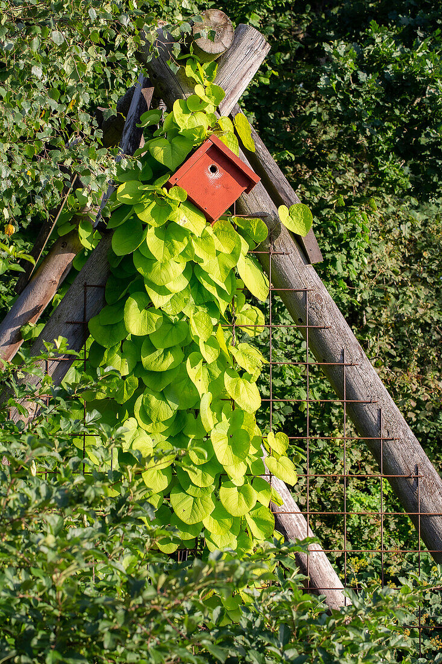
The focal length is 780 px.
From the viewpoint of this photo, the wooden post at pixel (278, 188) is 300 centimetres away.
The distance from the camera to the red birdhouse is 270 centimetres.
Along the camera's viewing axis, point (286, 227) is 297 centimetres out.
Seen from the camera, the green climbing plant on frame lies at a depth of 267 centimetres.
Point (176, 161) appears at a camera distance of 265 centimetres.
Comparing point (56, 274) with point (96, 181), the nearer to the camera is point (96, 181).
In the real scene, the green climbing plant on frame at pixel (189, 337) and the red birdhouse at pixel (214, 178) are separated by 56 centimetres, point to point.
